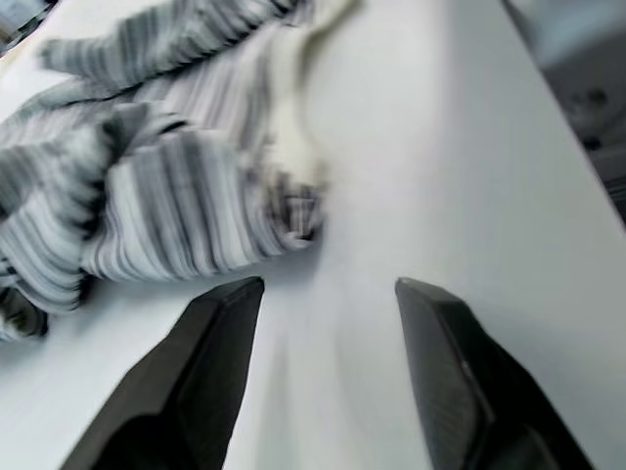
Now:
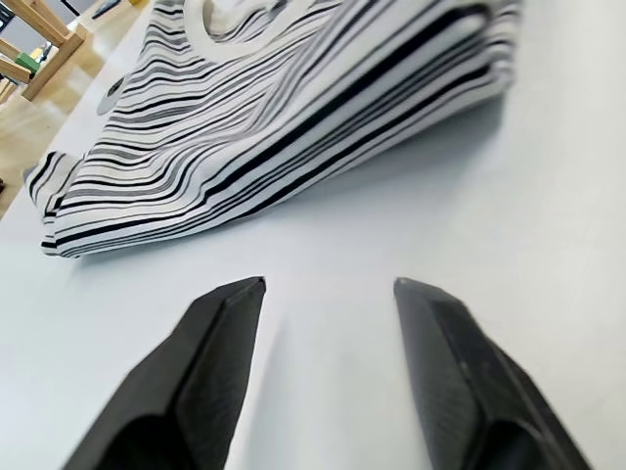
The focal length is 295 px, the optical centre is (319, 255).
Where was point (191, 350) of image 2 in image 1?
on the gripper
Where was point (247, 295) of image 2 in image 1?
on the gripper
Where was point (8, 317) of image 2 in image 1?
out of view
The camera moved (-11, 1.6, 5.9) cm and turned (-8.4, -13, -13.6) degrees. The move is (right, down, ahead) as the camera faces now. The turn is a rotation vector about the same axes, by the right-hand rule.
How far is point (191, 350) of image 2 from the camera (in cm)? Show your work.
Same point in image 1: it moves with the camera, so can't triangulate
Estimated depth ≈ 6.0 cm
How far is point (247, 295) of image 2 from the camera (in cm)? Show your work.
Same point in image 1: it moves with the camera, so can't triangulate
Estimated depth ≈ 8.4 cm
